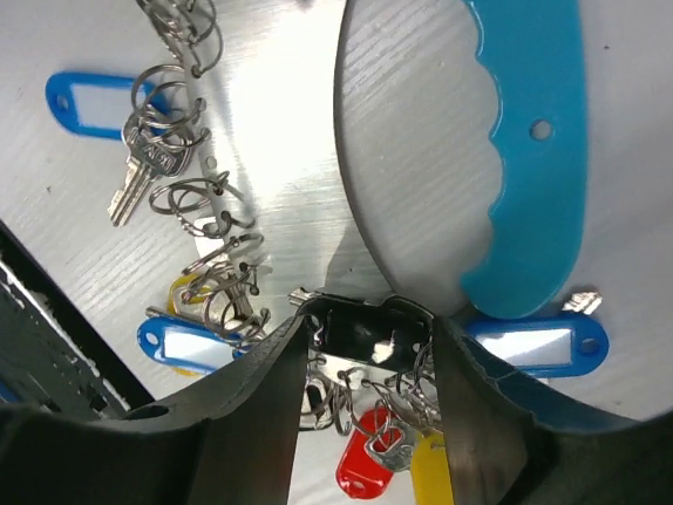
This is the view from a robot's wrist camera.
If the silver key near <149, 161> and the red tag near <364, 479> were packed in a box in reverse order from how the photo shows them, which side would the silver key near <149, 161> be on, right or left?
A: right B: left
A: right
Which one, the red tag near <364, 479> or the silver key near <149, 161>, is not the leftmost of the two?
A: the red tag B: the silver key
A: the red tag
